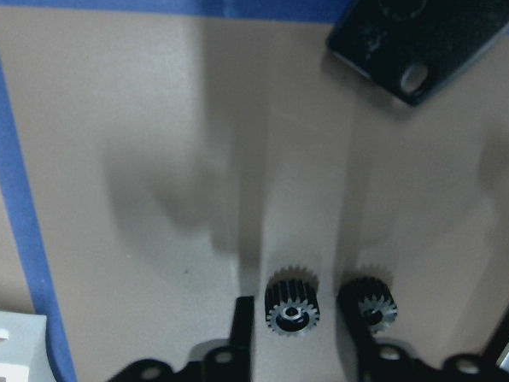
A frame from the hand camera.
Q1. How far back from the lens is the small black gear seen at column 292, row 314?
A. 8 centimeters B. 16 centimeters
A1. B.

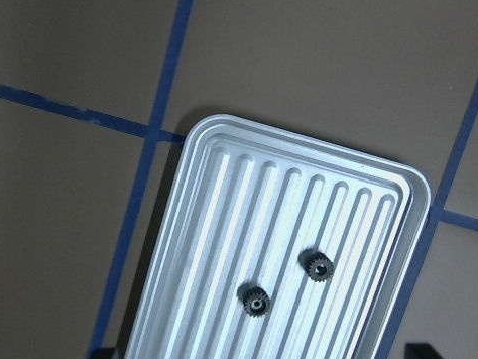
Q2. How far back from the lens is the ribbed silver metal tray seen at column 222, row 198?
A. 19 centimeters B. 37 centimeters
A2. B.

